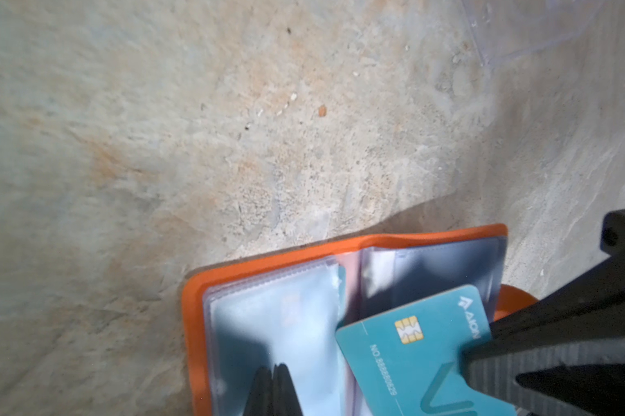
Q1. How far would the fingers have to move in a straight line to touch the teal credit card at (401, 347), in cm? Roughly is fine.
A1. Approx. 5 cm

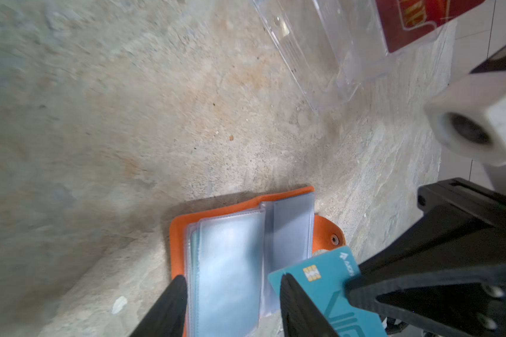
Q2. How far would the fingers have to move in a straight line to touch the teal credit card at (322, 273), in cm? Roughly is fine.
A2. Approx. 7 cm

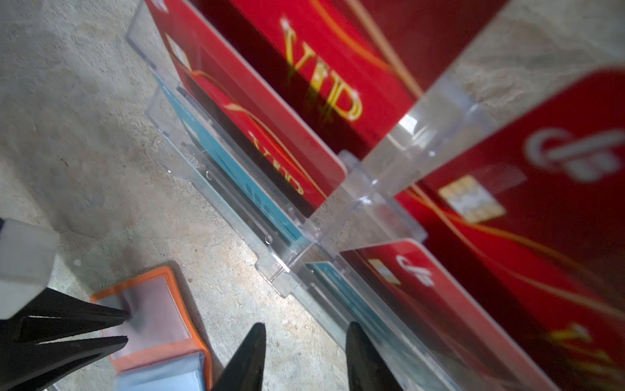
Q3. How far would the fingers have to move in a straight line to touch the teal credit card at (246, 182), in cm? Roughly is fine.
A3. Approx. 7 cm

